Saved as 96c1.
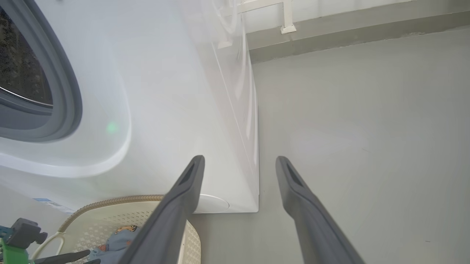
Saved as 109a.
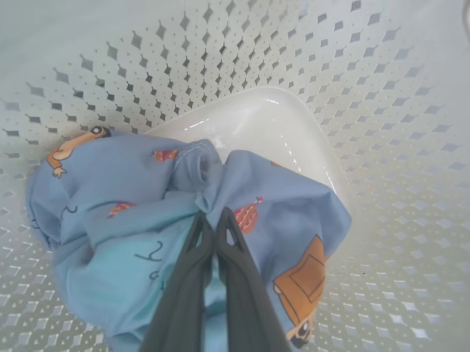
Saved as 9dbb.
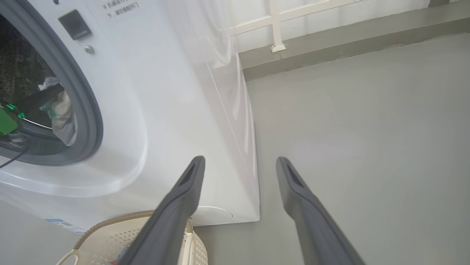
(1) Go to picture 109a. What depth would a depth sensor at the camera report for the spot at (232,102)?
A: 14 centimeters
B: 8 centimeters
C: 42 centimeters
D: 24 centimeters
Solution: D
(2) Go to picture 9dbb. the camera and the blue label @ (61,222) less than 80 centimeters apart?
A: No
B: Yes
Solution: B
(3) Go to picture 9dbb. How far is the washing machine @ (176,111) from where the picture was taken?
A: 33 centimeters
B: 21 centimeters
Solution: B
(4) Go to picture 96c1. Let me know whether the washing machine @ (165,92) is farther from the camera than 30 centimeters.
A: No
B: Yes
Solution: A
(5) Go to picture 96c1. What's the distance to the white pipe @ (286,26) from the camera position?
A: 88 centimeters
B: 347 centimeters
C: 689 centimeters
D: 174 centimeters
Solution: A
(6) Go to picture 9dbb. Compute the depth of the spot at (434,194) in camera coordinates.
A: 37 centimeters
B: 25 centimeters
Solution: A
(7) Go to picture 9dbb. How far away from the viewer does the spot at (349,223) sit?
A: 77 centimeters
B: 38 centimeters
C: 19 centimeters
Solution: B
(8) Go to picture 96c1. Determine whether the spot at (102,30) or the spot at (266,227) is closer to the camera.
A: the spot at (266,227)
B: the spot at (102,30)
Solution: B
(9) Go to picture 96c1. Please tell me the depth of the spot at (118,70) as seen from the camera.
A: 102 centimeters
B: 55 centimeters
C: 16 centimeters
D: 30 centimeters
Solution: C
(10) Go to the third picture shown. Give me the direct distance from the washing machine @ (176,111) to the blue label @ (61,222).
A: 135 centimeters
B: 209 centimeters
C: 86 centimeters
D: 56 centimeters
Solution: D
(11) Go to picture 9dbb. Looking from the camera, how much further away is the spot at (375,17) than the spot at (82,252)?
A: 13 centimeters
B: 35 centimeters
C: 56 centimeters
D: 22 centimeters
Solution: C
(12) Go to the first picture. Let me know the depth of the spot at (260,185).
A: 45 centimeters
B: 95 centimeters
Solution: A
